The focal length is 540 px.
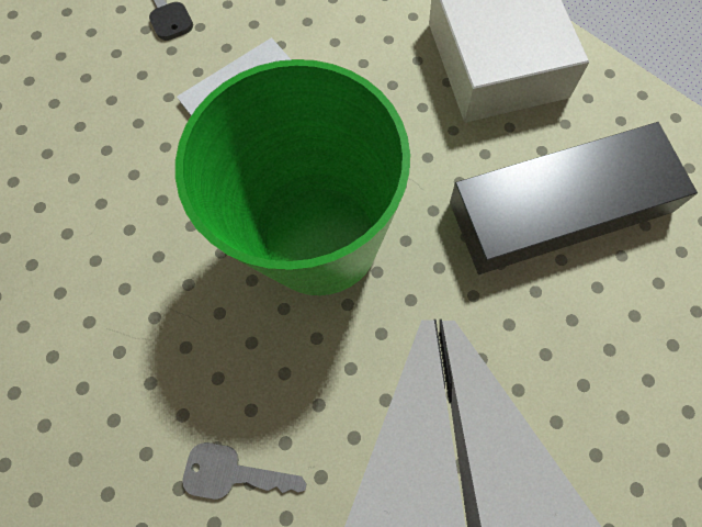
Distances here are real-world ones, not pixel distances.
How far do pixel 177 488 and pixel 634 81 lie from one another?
1.072 feet

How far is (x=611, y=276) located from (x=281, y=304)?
171 mm

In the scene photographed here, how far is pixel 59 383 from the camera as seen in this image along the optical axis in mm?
270

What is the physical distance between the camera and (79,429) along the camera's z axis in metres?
0.263

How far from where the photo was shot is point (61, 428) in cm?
26.4

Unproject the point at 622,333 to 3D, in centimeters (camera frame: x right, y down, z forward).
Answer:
(13.7, 3.5, 25.9)

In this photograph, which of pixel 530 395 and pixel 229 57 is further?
pixel 229 57

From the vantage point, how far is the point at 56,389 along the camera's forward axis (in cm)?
26.9

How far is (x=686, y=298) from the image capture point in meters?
0.262

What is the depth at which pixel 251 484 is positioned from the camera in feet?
0.820

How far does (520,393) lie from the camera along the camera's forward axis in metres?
0.254

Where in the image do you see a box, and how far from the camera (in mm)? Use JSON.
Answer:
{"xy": [507, 53], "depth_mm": 275}

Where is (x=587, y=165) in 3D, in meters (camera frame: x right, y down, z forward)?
(0.119, -0.049, 0.261)

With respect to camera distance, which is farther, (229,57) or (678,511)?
(229,57)

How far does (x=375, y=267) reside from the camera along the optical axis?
0.278 m

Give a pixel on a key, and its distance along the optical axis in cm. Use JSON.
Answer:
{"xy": [229, 472], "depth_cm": 24.9}

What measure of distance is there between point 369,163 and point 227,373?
0.123 m

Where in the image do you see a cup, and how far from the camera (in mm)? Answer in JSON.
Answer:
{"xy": [295, 171], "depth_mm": 273}

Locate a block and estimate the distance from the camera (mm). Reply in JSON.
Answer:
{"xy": [569, 197], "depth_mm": 256}

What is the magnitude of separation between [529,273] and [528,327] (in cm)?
2.8
